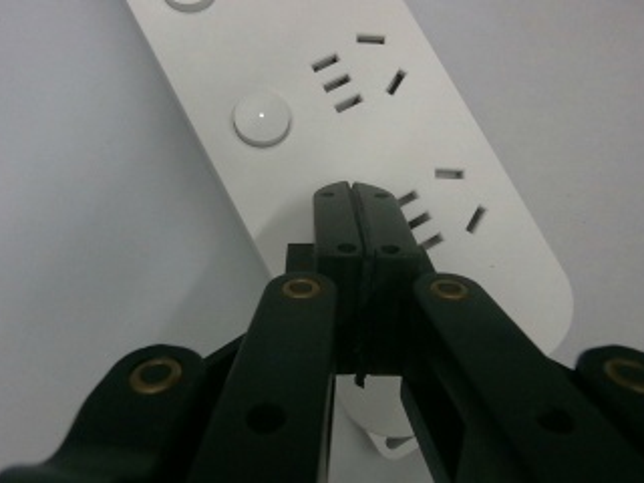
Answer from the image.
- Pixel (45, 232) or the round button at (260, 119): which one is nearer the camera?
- The round button at (260, 119)
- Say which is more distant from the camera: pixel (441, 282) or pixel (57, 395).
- Pixel (57, 395)
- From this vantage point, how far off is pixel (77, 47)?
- About 14.3 centimetres
